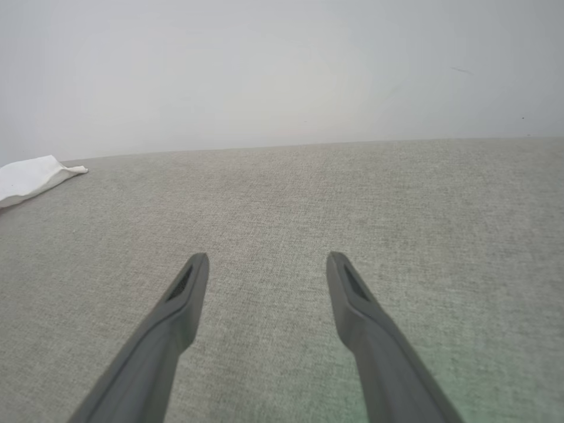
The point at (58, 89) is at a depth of 522 millimetres.
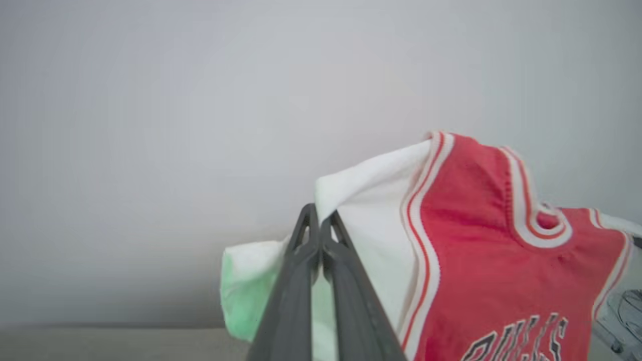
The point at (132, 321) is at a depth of 348 millimetres.
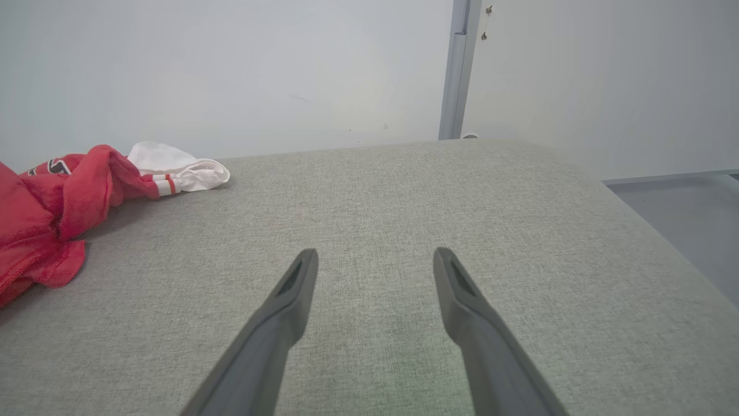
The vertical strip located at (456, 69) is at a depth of 534 millimetres.
